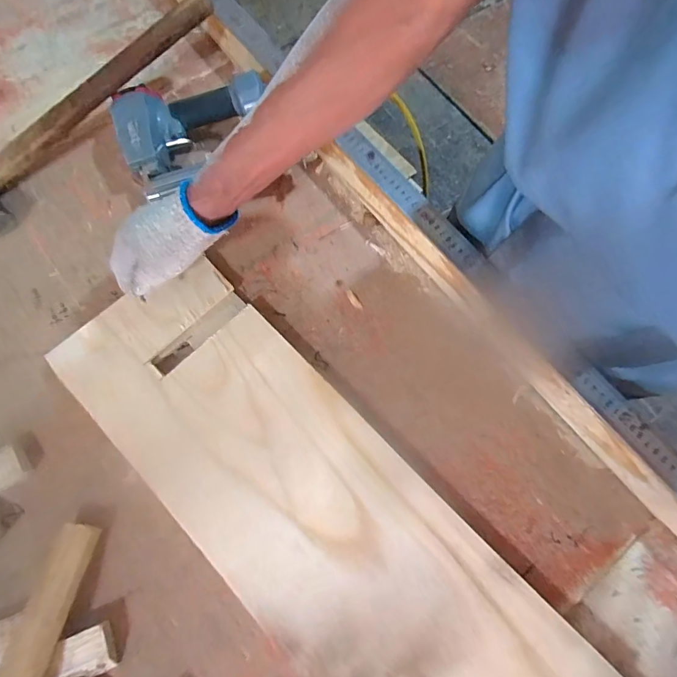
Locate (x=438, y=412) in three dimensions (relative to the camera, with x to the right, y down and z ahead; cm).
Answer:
(11.4, 8.3, 50.6)

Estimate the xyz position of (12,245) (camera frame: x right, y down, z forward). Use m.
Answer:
(-0.398, -0.115, 0.526)

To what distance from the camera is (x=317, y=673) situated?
39.5 cm

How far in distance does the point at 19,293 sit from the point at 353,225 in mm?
408

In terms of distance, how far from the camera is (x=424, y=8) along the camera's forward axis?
0.307m

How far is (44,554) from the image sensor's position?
0.430 metres

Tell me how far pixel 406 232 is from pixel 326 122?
0.586 ft

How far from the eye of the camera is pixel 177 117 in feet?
1.740

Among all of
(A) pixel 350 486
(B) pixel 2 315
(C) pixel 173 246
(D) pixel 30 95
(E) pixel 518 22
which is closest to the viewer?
(E) pixel 518 22

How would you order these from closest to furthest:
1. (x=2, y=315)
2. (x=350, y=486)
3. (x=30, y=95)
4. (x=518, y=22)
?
(x=518, y=22) < (x=350, y=486) < (x=2, y=315) < (x=30, y=95)

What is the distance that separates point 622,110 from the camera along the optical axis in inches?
8.25

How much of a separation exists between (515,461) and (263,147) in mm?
411

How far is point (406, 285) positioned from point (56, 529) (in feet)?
1.437

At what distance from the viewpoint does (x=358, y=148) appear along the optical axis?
1.713 ft

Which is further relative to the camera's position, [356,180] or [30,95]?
[30,95]

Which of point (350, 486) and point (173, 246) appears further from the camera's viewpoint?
point (350, 486)

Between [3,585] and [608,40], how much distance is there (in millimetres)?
621

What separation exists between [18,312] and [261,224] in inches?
11.91

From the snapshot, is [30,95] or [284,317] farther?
[30,95]

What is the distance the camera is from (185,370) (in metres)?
0.469

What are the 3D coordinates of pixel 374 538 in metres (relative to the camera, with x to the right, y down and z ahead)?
(0.035, 0.191, 0.434)

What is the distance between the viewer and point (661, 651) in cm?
43.9

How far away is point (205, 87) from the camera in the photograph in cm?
61.8
